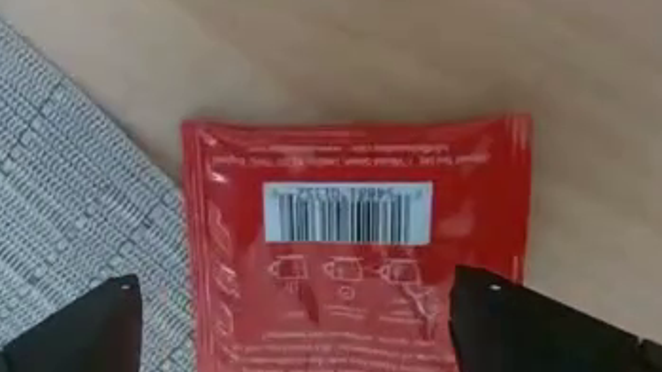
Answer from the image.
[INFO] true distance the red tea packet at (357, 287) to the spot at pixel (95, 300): 5.1 centimetres
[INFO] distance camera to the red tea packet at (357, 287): 11.9 centimetres
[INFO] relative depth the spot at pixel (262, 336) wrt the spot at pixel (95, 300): 3.6 centimetres
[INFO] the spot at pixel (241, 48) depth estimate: 11.2 centimetres
